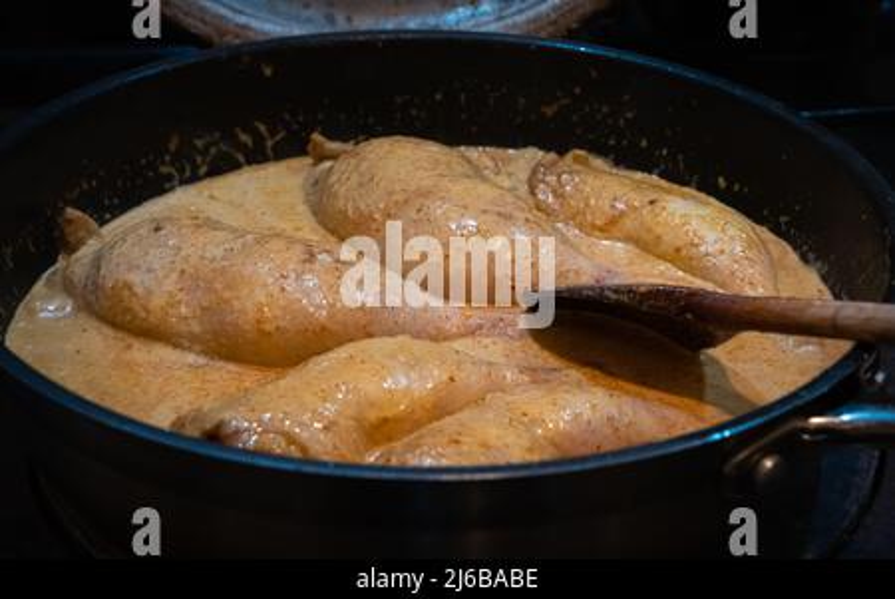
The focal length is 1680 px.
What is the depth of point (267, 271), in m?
0.546
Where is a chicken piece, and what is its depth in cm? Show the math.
Pixel: (243, 293)
Edge pixels: (64, 265), (514, 329)
Size in the image = √((514 − 64)² + (329 − 265)²) = 455 px
Physical size ≈ 14.8 cm
Depth = focal length × physical size / size in the image = 1680 × 14.8 / 455 = 54.6 cm
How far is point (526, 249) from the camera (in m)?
0.564
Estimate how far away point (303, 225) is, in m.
0.626
